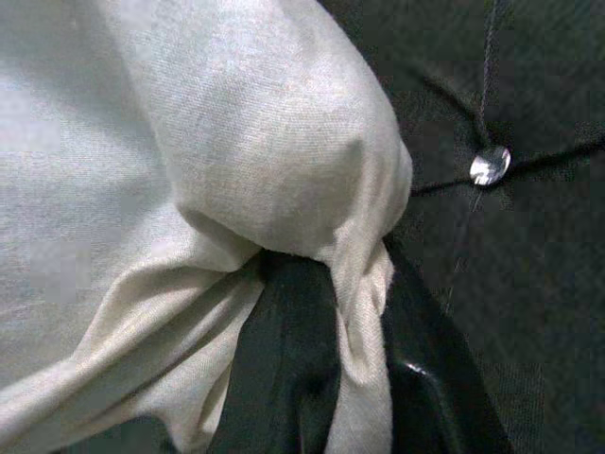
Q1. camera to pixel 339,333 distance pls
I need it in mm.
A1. about 61 millimeters

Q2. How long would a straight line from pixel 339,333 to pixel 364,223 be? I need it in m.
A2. about 0.018 meters

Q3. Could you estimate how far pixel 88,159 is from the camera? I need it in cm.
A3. about 7.6 centimeters

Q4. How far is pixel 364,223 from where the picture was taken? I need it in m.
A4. about 0.065 meters

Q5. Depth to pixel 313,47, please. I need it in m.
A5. about 0.062 meters

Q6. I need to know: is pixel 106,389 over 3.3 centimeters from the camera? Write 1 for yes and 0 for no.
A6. 1

